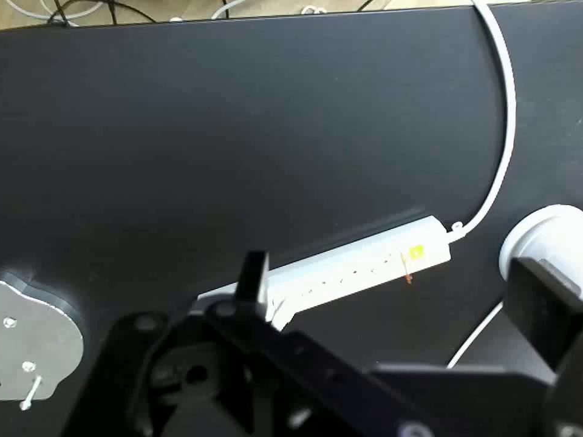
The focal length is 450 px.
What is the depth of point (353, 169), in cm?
53.1
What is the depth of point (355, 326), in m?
0.642
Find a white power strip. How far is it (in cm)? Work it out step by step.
Pixel: (407, 249)
Opposite edges: (345, 245), (362, 289)
Size in pixels = sqrt((362 - 345)**2 + (289 - 245)**2) = 47 px
Physical size ~ 6.2 cm
Depth = focal length * physical size / size in pixels = 450 * 6.2 / 47 = 59.4 cm
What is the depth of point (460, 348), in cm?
69.7
